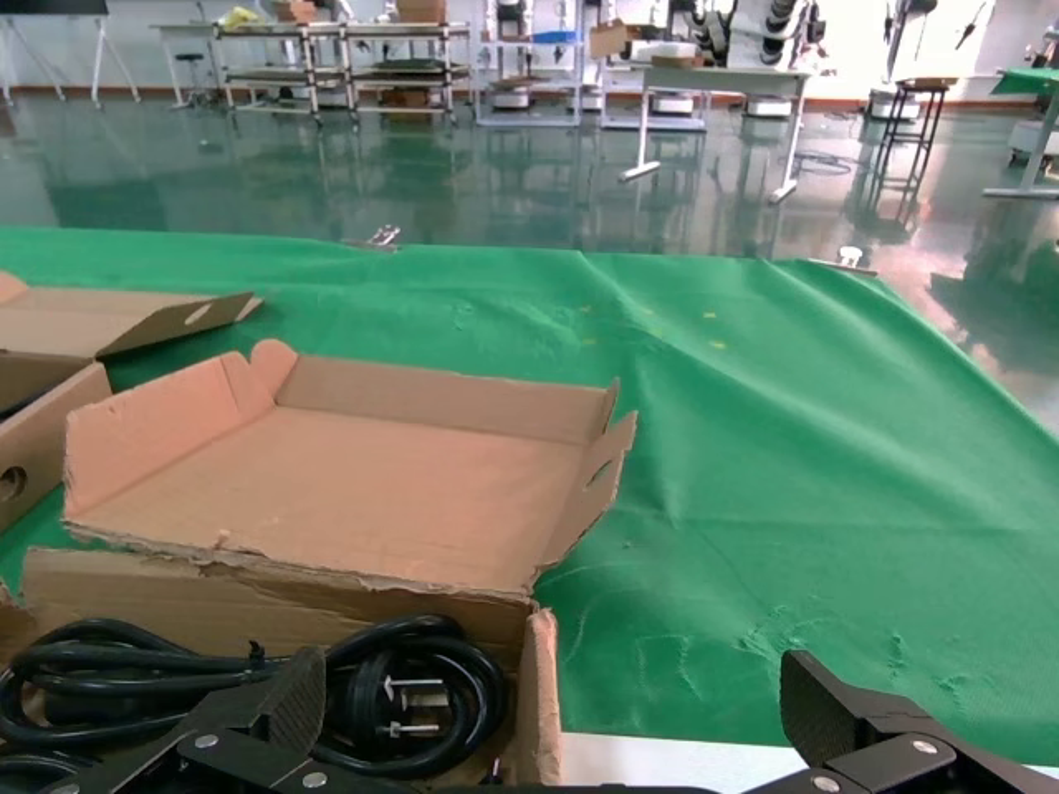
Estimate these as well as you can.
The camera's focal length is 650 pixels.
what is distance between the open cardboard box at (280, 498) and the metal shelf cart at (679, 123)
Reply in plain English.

Roughly 4295 mm in a straight line.

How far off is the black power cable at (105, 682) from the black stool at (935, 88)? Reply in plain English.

4221 mm

